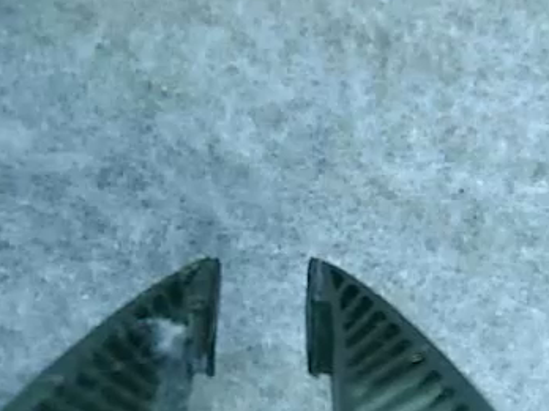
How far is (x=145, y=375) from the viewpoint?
0.095m

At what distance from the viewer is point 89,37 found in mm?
131

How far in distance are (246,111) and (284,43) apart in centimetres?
1.5

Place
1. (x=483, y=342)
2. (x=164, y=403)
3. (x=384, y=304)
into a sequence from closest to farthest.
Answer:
(x=164, y=403)
(x=384, y=304)
(x=483, y=342)

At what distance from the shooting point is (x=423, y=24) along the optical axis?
0.135 m

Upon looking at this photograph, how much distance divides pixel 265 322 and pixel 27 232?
0.046m

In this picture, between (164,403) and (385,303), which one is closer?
(164,403)

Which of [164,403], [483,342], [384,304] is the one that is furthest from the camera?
[483,342]

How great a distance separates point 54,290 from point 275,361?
4.1 centimetres

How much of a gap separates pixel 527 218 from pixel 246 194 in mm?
54

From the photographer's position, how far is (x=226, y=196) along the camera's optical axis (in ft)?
0.432

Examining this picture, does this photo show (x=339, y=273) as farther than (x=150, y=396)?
Yes

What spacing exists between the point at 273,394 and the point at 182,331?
37 millimetres

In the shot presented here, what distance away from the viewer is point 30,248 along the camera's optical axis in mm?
129

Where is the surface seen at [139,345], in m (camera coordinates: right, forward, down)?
(-0.018, 0.099, 0.019)

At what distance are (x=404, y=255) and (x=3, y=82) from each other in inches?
3.16

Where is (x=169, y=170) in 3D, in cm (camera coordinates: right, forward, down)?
(-1.9, 13.1, -0.6)

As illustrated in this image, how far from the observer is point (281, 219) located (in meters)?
0.132

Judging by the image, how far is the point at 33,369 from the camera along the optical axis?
12.8 cm

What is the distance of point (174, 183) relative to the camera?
0.430 ft

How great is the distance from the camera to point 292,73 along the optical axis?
13.3cm

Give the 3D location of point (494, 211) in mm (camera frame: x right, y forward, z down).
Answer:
(42, 136, 1)

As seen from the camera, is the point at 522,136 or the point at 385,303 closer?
the point at 385,303
